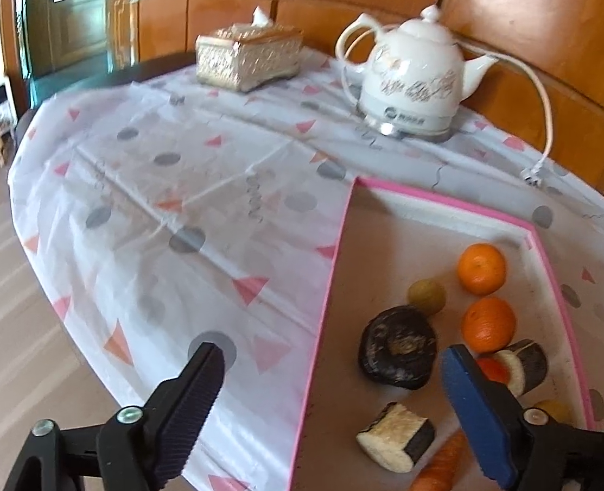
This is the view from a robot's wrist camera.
**Question:** How much extra distance from the camera does the spot at [367, 30] have compared with the spot at [543, 142]? [m]
**Answer:** ~0.065 m

**Question:** Tell which is farther away: the spot at [198, 187] or the spot at [434, 290].
**Answer:** The spot at [198, 187]

**Question:** Give me the range from the camera to the spot at [307, 64]. [m]
**Answer:** ~0.610 m

**Question:** Tell me how far into the scene the spot at [363, 119] sits, measured from the camera. [m]
**Answer:** ~0.463 m

**Question:** How far from the camera would you say the spot at [556, 33] is? [m]
**Answer:** ~0.320 m

**Question:** What's the straight distance from the spot at [434, 290] over to the spot at [556, 33]? [m]
**Answer:** ~0.478 m

**Question:** Measure the spot at [367, 30] to the spot at [363, 119], straight line. [m]
**Answer:** ~0.196 m

